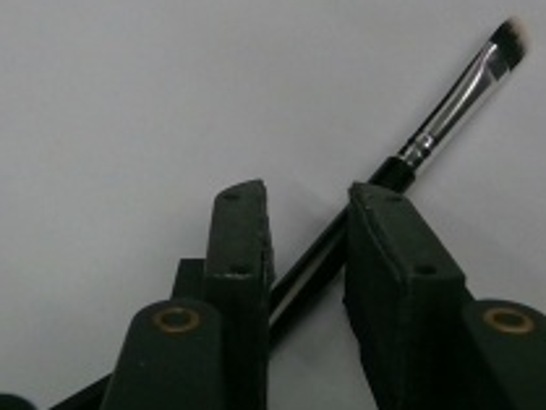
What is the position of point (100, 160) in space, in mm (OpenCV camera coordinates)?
(-37, -10, 122)

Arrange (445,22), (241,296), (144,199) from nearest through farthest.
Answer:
(241,296)
(144,199)
(445,22)

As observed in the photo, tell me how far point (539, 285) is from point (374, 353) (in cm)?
5.3

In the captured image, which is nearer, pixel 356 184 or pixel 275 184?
pixel 356 184

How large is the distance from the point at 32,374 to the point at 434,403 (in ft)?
0.236

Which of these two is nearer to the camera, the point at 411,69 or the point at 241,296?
the point at 241,296

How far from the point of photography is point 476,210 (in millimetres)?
122

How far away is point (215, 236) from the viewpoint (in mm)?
81

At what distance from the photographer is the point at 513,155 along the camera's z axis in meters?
0.128

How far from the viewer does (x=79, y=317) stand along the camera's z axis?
0.356 ft

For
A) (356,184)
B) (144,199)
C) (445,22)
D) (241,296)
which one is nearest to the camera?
(241,296)

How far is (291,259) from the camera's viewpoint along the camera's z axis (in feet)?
0.362

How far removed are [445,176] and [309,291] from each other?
4.2 centimetres

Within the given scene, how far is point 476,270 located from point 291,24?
72 mm

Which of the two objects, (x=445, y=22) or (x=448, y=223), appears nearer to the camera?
(x=448, y=223)

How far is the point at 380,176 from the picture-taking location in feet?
0.405

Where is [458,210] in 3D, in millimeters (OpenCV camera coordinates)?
(39, 1, 122)

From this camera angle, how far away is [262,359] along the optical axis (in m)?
0.075

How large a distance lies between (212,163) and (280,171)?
15 mm

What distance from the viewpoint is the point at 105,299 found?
0.362 ft

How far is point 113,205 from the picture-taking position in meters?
0.118

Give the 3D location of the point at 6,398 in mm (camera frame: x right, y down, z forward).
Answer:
(-28, 21, 60)

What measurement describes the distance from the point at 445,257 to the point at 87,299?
69 millimetres
